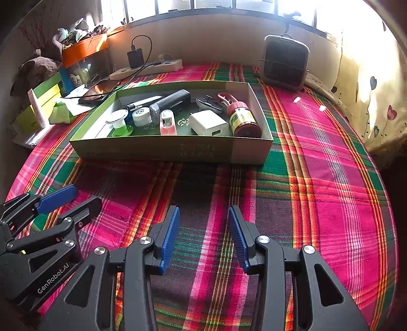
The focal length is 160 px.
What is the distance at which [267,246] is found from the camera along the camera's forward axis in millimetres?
71

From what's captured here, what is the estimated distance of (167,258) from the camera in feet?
0.239

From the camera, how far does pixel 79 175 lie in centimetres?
16.0

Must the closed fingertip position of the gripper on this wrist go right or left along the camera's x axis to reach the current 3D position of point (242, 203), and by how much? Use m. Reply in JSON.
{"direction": "right", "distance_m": 0.034}

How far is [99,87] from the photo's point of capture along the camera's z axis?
33.0cm

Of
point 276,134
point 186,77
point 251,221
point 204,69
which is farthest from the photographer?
point 204,69

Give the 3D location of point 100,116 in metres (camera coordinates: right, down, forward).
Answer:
(-0.169, -0.089, 0.207)

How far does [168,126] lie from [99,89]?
33.7 cm

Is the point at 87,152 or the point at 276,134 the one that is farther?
the point at 276,134

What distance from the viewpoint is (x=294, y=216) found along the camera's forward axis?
12.0 cm

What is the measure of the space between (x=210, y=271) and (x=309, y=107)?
341 mm

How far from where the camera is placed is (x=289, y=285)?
8.3 cm

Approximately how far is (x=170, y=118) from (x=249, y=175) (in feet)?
0.368

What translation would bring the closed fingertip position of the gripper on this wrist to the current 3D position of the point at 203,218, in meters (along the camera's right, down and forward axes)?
(0.000, 0.003, -0.003)

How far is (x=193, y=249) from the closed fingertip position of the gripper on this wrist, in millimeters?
32

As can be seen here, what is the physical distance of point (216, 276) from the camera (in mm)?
96

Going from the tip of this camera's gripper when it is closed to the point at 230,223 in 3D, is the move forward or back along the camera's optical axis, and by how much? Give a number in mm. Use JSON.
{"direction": "back", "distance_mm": 21}

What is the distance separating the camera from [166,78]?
0.355 m

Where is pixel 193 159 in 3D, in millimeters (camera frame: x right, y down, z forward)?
(-9, -12, 161)

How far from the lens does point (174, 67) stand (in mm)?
388

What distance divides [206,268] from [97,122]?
0.825 feet

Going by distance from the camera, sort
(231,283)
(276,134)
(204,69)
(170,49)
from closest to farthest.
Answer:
(231,283) → (276,134) → (204,69) → (170,49)

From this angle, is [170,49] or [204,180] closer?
[204,180]

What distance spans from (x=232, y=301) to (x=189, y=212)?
0.272ft

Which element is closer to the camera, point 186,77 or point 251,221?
point 251,221

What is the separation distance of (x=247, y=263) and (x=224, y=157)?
108 millimetres

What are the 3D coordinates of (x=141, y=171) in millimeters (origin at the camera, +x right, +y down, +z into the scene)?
(-66, 1, 160)
